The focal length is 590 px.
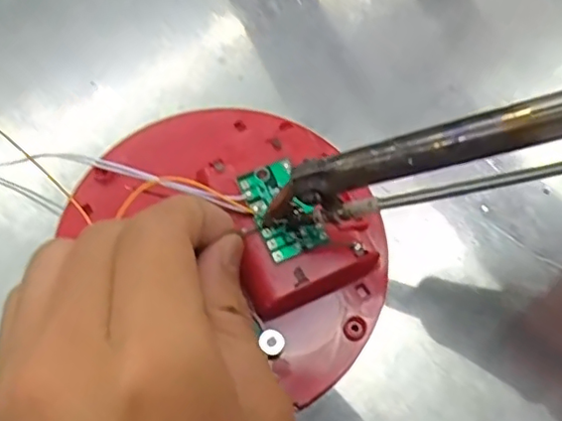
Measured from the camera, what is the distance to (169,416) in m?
0.13

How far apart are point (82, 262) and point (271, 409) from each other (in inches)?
2.61

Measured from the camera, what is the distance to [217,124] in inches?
9.63

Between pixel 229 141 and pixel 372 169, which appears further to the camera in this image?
pixel 229 141

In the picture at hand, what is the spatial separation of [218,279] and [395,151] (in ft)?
0.22

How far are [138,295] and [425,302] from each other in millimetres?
178

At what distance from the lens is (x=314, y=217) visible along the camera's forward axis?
199mm

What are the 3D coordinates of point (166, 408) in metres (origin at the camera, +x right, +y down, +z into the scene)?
(-0.024, 0.042, 0.126)

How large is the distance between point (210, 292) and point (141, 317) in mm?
44

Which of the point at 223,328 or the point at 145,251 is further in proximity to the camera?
the point at 223,328

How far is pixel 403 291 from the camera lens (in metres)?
0.29

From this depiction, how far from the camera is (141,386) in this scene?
124 millimetres

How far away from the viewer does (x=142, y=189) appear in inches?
8.18

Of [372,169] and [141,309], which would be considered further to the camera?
[372,169]

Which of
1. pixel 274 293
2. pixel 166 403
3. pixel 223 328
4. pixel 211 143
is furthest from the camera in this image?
pixel 211 143

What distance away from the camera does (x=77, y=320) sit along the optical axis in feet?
0.47

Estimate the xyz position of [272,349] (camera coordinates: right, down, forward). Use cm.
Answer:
(-0.3, 4.7, 20.0)

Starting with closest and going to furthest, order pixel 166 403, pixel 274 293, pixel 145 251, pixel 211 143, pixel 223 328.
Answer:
pixel 166 403
pixel 145 251
pixel 223 328
pixel 274 293
pixel 211 143

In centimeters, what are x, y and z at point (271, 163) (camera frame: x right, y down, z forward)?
(-0.4, -1.8, 22.0)

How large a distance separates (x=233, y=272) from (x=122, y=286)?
49mm

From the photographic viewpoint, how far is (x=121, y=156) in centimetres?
23.1

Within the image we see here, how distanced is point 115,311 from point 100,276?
16 millimetres

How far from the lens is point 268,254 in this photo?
0.20 metres
